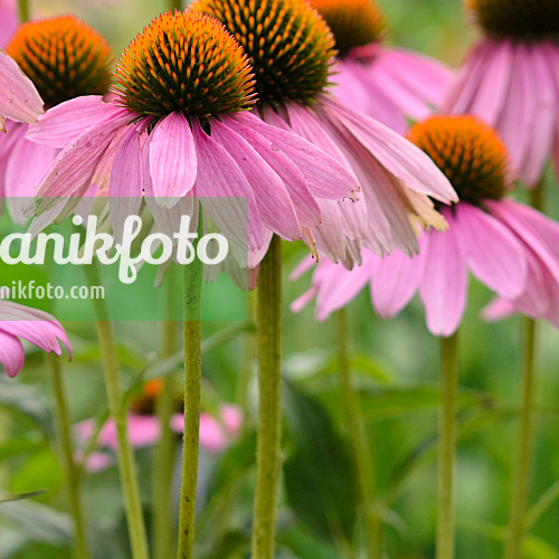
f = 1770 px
[request] Which would the camera see as farther away: the flower stalk at <189, 410> or the green leaf at <319, 469>?
[reply] green leaf
[request] I'm wondering how far the flower stalk at <189, 410> is from the green leaf at <319, 469>. Report lengths in metres.
[reply] 0.154
